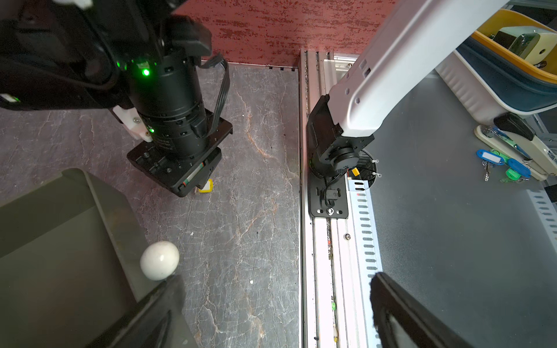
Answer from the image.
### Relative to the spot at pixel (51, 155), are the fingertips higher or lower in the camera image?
Lower.

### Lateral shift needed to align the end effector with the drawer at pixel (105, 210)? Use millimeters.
left by 134

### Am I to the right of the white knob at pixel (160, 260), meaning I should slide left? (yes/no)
Yes.

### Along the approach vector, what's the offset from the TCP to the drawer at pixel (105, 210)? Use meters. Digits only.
0.062

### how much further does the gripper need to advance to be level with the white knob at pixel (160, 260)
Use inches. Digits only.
1.8

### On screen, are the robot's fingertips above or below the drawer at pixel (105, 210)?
Below.

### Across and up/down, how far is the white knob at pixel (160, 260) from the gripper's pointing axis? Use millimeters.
left by 92 and down by 40

